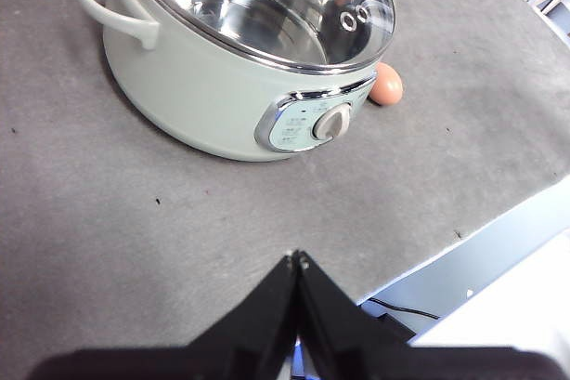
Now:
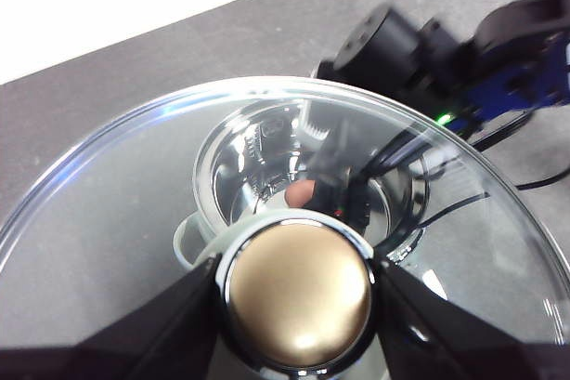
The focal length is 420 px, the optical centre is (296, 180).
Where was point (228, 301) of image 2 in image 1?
moved
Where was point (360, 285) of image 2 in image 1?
moved
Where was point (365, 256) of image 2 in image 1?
moved
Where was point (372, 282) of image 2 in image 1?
moved
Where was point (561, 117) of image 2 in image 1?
[483, 67]
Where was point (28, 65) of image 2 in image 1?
out of view
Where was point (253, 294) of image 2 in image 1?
out of view
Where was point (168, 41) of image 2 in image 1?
out of view
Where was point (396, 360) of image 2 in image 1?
on the gripper
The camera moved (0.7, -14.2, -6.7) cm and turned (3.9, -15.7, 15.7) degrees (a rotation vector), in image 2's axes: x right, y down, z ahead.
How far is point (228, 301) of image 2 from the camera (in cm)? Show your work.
Match in image 1: it moved, so can't triangulate
Depth by eye ≈ 10.8 cm
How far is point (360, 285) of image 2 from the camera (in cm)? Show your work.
Match in image 1: it moved, so can't triangulate
Depth by eye ≈ 11.1 cm
